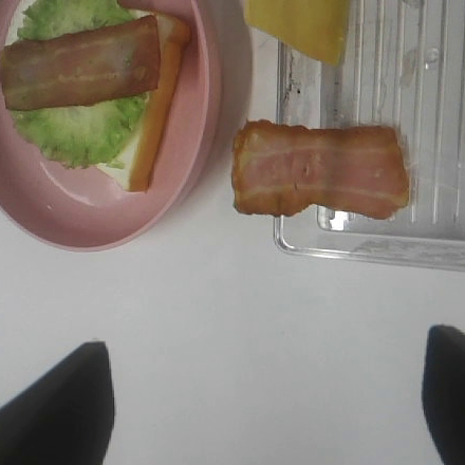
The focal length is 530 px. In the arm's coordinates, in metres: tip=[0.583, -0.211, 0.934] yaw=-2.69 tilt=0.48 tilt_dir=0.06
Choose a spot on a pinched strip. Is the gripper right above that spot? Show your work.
Pinched strip: at (87, 68)
Where the gripper would land: (400, 232)
Offset right in the picture ≈ -0.192 m
Offset up in the picture ≈ 0.091 m
Picture right, in the arm's axes = (cos(yaw), sin(yaw)) = (cos(-2.69), sin(-2.69)) = (-0.900, -0.436)
Picture up, in the arm's axes = (-sin(yaw), cos(yaw)) = (0.436, -0.900)
Move = offset right × picture right + offset up × picture up = -0.192 × (-0.900, -0.436) + 0.091 × (0.436, -0.900) = (0.212, 0.002) m
New position = tip + move = (0.583, -0.211) + (0.212, 0.002) = (0.795, -0.209) m
Length of the move = √(0.212² + 0.002²) = 0.212 m
Lined up (within 0.02 m)? 0.212 ≥ 0.02, so no
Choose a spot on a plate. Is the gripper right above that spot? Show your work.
Plate: at (73, 208)
Where the gripper would land: (400, 232)
Offset right in the picture ≈ -0.225 m
Offset up in the picture ≈ -0.001 m
Picture right, in the arm's axes = (cos(yaw), sin(yaw)) = (cos(-2.69), sin(-2.69)) = (-0.900, -0.436)
Picture up, in the arm's axes = (-sin(yaw), cos(yaw)) = (0.436, -0.900)
Move = offset right × picture right + offset up × picture up = -0.225 × (-0.900, -0.436) + (-0.001) × (0.436, -0.900) = (0.202, 0.099) m
New position = tip + move = (0.583, -0.211) + (0.202, 0.099) = (0.785, -0.112) m
Length of the move = √(0.202² + 0.099²) = 0.225 m
Lined up (within 0.02 m)? 0.225 ≥ 0.02, so no
